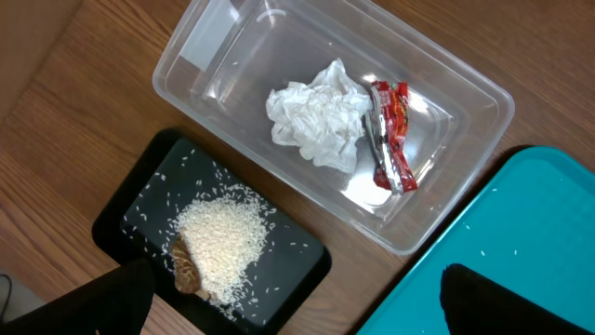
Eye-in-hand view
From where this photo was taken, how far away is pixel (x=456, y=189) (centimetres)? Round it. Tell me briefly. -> About 29 cm.
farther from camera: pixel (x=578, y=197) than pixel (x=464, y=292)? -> yes
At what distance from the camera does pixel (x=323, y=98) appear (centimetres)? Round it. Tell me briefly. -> 35 cm, roughly.
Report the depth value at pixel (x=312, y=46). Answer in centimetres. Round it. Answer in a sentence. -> It's about 39 cm away.
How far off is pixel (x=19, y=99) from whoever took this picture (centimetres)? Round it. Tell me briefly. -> Approximately 43 cm.
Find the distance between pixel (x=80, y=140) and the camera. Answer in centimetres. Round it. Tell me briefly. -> Looks like 43 cm.
